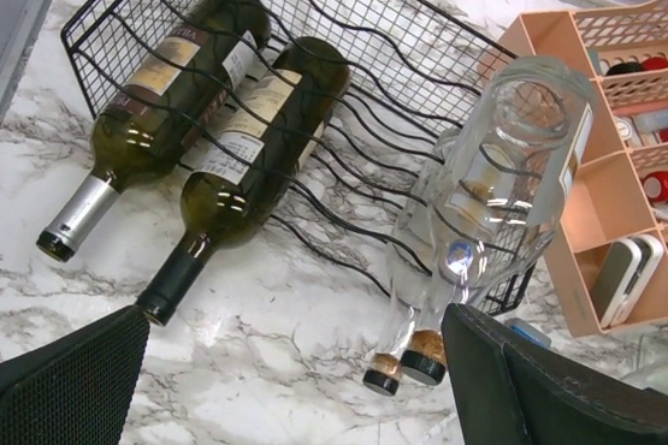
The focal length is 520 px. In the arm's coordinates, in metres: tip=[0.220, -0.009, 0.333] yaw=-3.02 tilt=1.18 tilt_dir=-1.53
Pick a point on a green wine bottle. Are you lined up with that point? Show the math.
Green wine bottle: pixel (142, 135)
Spot straight below the gripper: (227, 380)
Gap right in the picture ≈ -0.081 m
Gap up in the picture ≈ 0.185 m
Picture right, in the arm's axes = (cos(yaw), sin(yaw)) = (cos(-3.02), sin(-3.02)) = (-0.993, -0.121)
Picture up, in the arm's axes = (-sin(yaw), cos(yaw)) = (0.121, -0.993)
Move = gap right × picture right + gap up × picture up = -0.081 × (-0.993, -0.121) + 0.185 × (0.121, -0.993) = (0.103, -0.174) m
Goal = tip + move = (0.220, -0.009) + (0.103, -0.174) = (0.323, -0.183) m
Length of the move = √(0.103² + (-0.174)²) = 0.202 m
Lined up (within 0.02 m)? 0.202 ≥ 0.02, so no
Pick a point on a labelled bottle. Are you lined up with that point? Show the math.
Labelled bottle: pixel (397, 327)
Spot straight below the gripper: (227, 380)
Gap right in the picture ≈ 0.157 m
Gap up in the picture ≈ 0.050 m
Picture right, in the arm's axes = (cos(yaw), sin(yaw)) = (cos(-3.02), sin(-3.02)) = (-0.993, -0.121)
Picture up, in the arm's axes = (-sin(yaw), cos(yaw)) = (0.121, -0.993)
Move = gap right × picture right + gap up × picture up = 0.157 × (-0.993, -0.121) + 0.050 × (0.121, -0.993) = (-0.150, -0.069) m
Goal = tip + move = (0.220, -0.009) + (-0.150, -0.069) = (0.070, -0.078) m
Length of the move = √((-0.150)² + (-0.069)²) = 0.165 m
Lined up (within 0.02 m)? 0.165 ≥ 0.02, so no
